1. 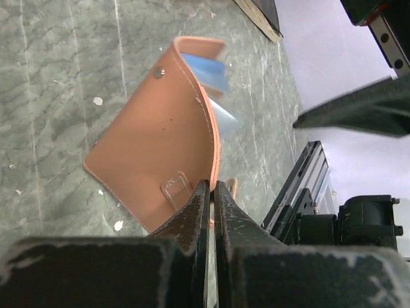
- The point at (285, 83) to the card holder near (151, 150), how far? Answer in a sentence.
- Between the point at (285, 83) and the card holder near (151, 150), the distance is 17.6 inches.
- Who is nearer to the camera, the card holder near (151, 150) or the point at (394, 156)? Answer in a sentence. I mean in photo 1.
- Looking at the card holder near (151, 150) and the point at (394, 156), the camera sits closer to the card holder near (151, 150).
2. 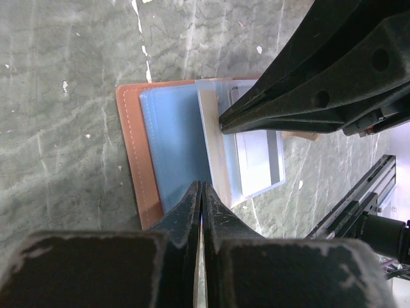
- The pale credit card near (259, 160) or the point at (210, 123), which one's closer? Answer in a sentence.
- Depth-wise, of the point at (210, 123) and the pale credit card near (259, 160), the nearer is the point at (210, 123).
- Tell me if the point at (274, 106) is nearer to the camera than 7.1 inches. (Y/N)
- Y
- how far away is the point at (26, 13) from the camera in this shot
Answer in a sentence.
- The range from the camera to the point at (26, 13) is 4.3 inches.
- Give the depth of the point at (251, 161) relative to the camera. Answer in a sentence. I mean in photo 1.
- From the lens, the point at (251, 161) is about 15.5 inches away.
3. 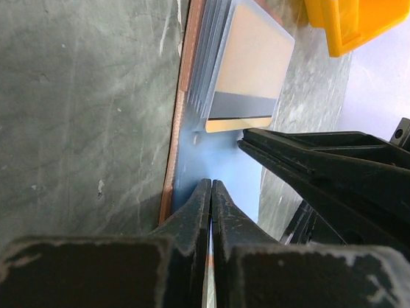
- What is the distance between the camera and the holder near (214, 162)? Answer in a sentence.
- From the lens, the holder near (214, 162) is about 6.4 inches away.
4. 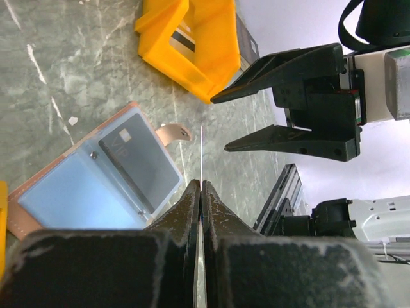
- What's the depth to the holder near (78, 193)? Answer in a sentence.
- The distance from the camera to the holder near (78, 193) is 7.4 inches.
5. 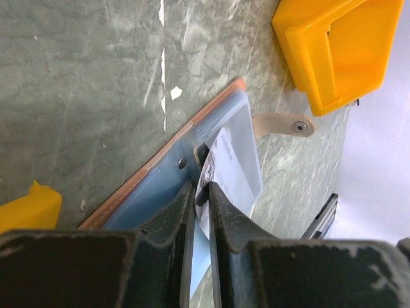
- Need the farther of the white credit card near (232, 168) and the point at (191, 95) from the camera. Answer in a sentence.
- Of the pair the white credit card near (232, 168) and the point at (191, 95), the one farther out is the white credit card near (232, 168).
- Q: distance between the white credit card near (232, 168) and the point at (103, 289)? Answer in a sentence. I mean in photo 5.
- From the white credit card near (232, 168) to the point at (103, 289) it is 5.7 inches.
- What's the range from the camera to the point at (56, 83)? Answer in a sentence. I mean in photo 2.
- The estimated depth of the point at (56, 83) from the camera is 4.7 inches.
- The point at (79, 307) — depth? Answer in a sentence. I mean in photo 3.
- From the lens, the point at (79, 307) is about 1.3 inches away.
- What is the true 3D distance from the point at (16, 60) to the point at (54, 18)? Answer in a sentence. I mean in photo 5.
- The estimated distance from the point at (54, 18) to the point at (16, 60) is 0.8 inches.
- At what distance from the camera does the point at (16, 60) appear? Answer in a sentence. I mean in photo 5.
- From the lens, the point at (16, 60) is about 3.1 inches away.
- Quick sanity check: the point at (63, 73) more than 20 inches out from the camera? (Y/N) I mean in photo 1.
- N
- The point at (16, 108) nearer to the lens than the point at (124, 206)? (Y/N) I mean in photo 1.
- Y
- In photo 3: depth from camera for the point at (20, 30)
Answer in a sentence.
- The camera is separated from the point at (20, 30) by 2.7 inches.
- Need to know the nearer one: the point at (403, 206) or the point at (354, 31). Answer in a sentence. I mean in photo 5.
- Of the point at (403, 206) and the point at (354, 31), nearest the camera position is the point at (354, 31).
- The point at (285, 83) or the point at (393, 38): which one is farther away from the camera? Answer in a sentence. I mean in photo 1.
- Comparing how far the point at (285, 83) and the point at (393, 38) are from the camera, the farther is the point at (285, 83).
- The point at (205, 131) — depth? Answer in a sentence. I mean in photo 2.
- The point at (205, 131) lies at roughly 6.6 inches from the camera.
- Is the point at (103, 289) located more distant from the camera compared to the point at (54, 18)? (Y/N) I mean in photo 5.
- N
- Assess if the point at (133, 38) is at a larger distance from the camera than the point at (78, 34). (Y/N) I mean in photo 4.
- Y
